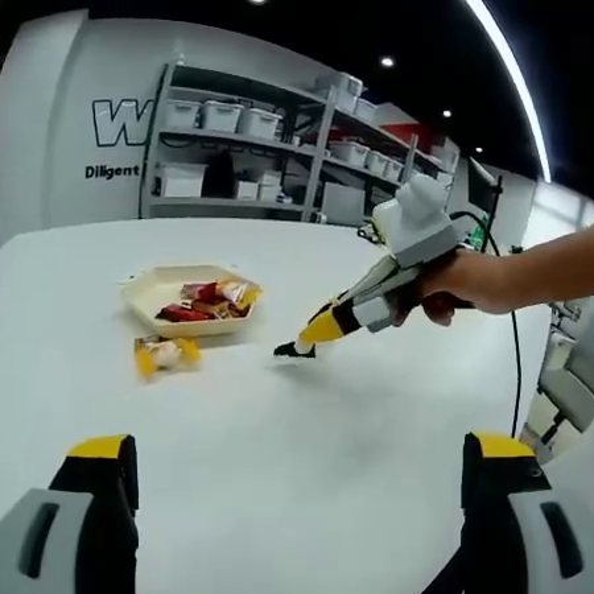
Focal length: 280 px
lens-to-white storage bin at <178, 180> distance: 1875 millimetres
